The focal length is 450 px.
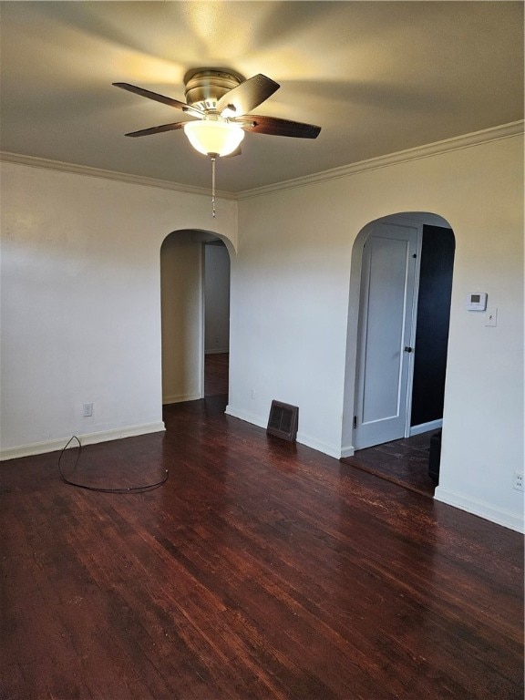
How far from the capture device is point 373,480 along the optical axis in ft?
12.5

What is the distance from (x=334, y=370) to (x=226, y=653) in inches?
106

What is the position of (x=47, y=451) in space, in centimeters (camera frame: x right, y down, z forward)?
(-199, 94, 422)

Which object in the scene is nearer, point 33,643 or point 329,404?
point 33,643

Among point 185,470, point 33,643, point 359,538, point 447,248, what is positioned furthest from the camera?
point 447,248

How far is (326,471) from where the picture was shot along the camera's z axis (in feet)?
13.0

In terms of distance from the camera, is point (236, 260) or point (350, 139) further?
point (236, 260)

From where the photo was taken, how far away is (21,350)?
4.02m

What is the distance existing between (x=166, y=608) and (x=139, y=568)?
0.37 metres

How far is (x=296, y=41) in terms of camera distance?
190 centimetres

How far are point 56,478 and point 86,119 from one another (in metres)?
2.67

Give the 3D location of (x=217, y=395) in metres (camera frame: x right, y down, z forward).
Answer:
(-0.66, 0.66, 6.63)

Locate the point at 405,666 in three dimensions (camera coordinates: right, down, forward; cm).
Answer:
(60, 133, 191)

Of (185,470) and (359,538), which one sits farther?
(185,470)

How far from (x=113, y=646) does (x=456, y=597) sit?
170 centimetres

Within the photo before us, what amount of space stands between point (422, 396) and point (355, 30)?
12.9 ft

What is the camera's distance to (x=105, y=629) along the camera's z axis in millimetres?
2078

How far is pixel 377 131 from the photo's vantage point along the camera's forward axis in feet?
9.86

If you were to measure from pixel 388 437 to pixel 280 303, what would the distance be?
1.80 metres

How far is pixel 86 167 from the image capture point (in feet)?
13.4

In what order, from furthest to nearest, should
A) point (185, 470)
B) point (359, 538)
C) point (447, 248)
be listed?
1. point (447, 248)
2. point (185, 470)
3. point (359, 538)

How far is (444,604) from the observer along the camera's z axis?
7.55 feet

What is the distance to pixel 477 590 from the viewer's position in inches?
95.4
